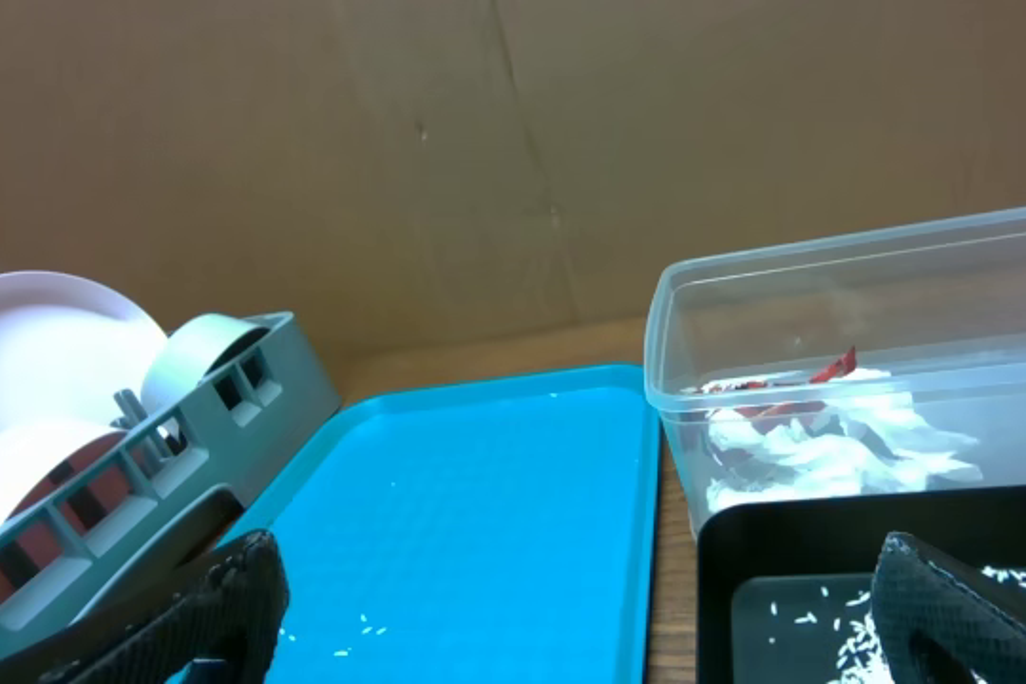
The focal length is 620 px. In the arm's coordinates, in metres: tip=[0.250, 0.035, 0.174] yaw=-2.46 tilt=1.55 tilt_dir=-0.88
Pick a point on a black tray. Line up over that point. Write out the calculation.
Black tray: at (791, 550)
Where the gripper would land: below the image
Gap right in the image ≈ 0.066 m
Gap up in the image ≈ 0.158 m
Image right, in the arm's axes = (cos(yaw), sin(yaw)) = (cos(-2.46), sin(-2.46)) = (-0.777, -0.630)
Image up, in the arm's axes = (-sin(yaw), cos(yaw)) = (0.630, -0.777)
Move = gap right * image right + gap up * image up = 0.066 * (-0.777, -0.630) + 0.158 * (0.630, -0.777) = (0.048, -0.164) m
New position = tip + move = (0.250, 0.035) + (0.048, -0.164) = (0.298, -0.129) m
Distance to move = sqrt(0.048^2 + (-0.164)^2) = 0.171 m
Lined up to begin with (within 0.02 m)? 0.171 >= 0.02, so no
